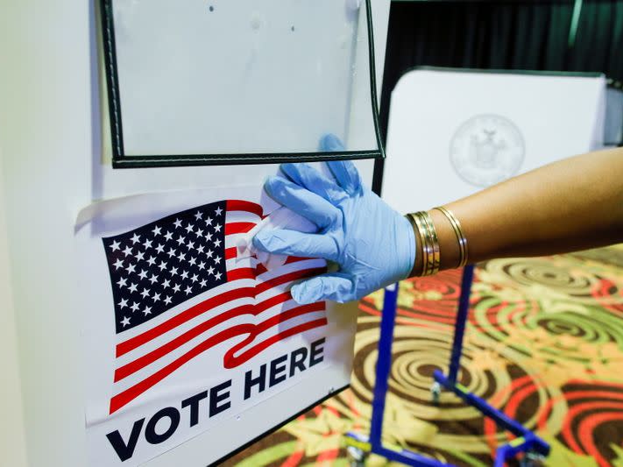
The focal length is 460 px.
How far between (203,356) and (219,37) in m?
0.32

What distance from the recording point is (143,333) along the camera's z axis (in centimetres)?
44

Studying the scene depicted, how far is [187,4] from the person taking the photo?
1.24ft

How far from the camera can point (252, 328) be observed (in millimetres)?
534

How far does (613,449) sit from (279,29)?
63.6 inches

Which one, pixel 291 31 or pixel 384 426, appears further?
pixel 384 426

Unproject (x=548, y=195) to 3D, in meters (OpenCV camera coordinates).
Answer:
(0.36, -0.06, 0.68)

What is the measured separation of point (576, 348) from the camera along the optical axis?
2.02 m

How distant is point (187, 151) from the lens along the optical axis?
1.32ft

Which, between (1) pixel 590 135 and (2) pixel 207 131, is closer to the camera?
(2) pixel 207 131

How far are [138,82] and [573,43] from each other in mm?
5265

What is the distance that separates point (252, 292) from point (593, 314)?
2.40 meters

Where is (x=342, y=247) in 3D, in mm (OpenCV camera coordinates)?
(39, 18, 580)

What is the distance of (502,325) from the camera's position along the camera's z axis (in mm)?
2213

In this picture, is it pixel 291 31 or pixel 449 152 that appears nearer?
pixel 291 31

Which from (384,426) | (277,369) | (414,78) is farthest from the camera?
(414,78)

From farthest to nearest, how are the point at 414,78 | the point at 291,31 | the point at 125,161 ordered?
the point at 414,78, the point at 291,31, the point at 125,161

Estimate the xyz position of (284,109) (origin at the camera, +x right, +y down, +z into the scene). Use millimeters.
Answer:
(-28, -129, 479)

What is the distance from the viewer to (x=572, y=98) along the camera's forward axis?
1679mm

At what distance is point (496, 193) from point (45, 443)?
0.64 meters

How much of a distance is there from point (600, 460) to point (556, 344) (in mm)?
742

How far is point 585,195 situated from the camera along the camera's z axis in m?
0.68

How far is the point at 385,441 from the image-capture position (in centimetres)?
140
